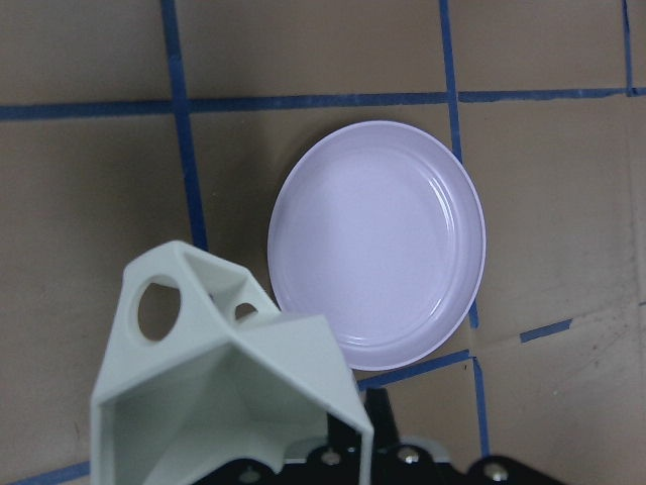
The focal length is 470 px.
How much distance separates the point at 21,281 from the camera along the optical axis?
29.9 centimetres

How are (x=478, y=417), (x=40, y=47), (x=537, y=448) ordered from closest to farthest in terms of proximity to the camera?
(x=40, y=47)
(x=478, y=417)
(x=537, y=448)

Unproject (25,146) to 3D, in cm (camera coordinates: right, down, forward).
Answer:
(-19.2, -6.1, 29.6)

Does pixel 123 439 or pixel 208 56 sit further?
pixel 208 56

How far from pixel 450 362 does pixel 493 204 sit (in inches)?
6.11

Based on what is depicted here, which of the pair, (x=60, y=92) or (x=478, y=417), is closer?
(x=60, y=92)

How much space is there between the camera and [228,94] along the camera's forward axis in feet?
1.129

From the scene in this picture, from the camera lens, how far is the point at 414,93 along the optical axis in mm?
408

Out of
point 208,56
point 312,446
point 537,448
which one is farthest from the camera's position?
point 537,448

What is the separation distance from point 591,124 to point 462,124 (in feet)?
0.570

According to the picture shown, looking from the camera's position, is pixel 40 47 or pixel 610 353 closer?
pixel 40 47

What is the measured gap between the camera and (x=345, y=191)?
37.9 cm

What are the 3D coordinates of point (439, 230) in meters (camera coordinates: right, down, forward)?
(0.100, -0.010, 0.417)

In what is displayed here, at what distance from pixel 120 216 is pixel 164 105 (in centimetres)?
8.3

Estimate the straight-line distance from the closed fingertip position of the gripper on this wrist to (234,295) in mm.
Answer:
100

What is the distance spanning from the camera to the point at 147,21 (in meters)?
0.320

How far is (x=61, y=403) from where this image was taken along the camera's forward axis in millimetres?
311

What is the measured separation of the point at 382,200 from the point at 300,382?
27.3 cm

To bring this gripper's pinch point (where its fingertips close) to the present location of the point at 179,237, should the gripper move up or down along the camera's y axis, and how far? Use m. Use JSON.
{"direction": "up", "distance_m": 0.061}

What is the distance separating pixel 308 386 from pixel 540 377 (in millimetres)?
425

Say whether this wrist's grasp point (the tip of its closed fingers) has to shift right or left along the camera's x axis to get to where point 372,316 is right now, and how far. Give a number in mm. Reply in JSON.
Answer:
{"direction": "right", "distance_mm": 27}

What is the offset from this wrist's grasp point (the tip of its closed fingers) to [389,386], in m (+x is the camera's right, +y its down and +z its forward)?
(0.043, 0.069, 0.251)

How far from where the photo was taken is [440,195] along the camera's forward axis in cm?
41.3

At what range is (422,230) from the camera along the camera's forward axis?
411 millimetres

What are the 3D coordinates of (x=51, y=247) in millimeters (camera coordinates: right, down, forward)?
(-180, 3, 305)

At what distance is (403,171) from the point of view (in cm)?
39.9

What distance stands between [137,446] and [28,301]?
0.671ft
